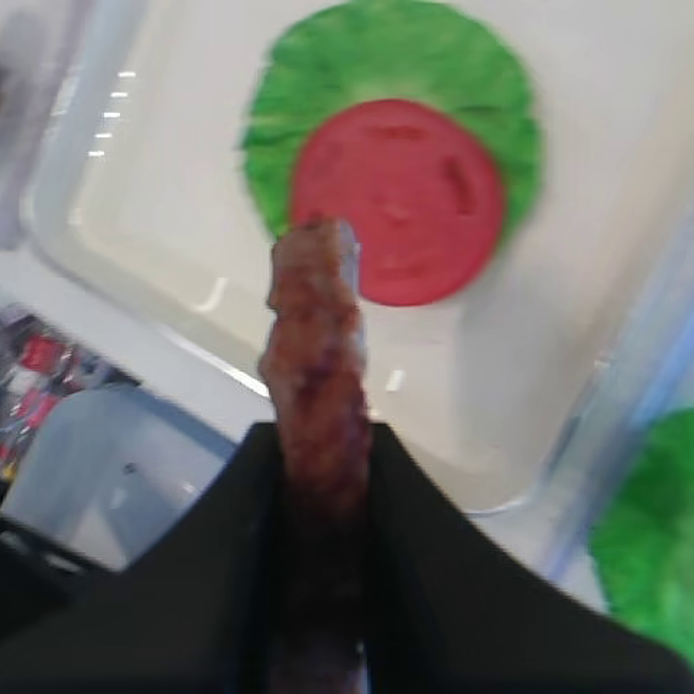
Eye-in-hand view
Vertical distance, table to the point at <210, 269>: 0.0 cm
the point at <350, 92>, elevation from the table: 1.6 cm
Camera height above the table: 30.0 cm
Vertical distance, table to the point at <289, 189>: 2.4 cm
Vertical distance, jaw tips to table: 18.5 cm
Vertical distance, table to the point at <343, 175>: 2.7 cm
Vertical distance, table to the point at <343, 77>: 1.6 cm
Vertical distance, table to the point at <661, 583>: 2.7 cm
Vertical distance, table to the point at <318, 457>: 20.8 cm
